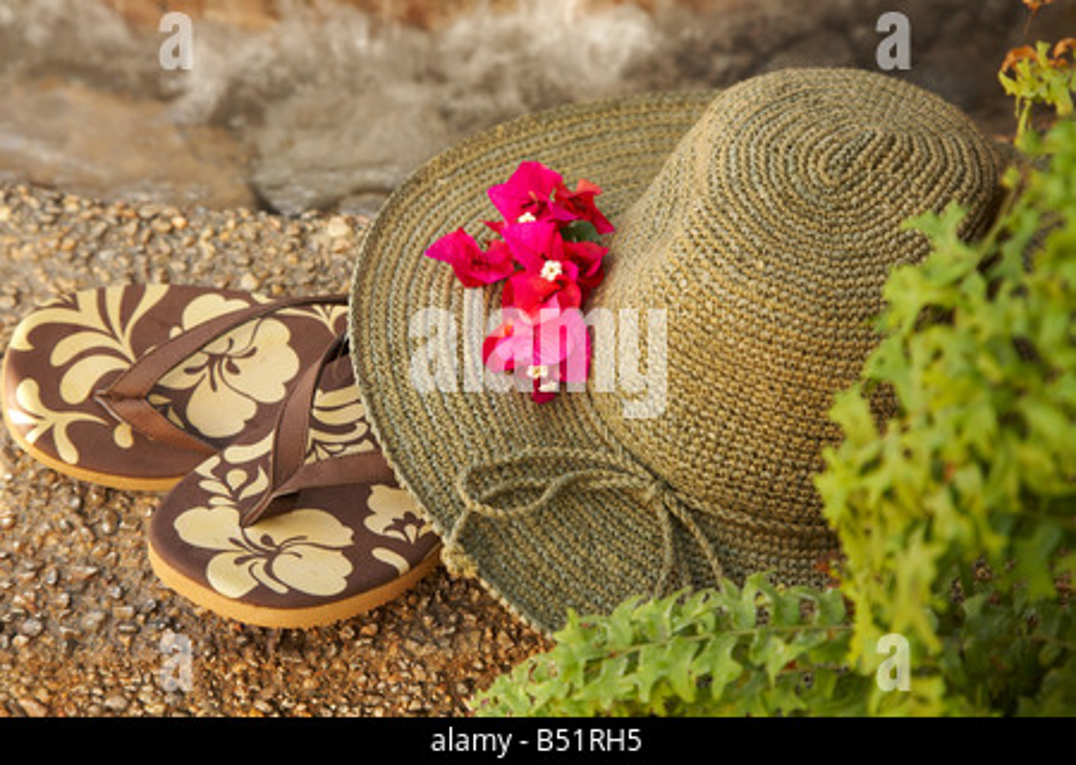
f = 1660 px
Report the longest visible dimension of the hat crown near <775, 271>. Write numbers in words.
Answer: eighteen centimetres
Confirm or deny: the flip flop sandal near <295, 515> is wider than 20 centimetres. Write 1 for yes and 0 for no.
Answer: 0
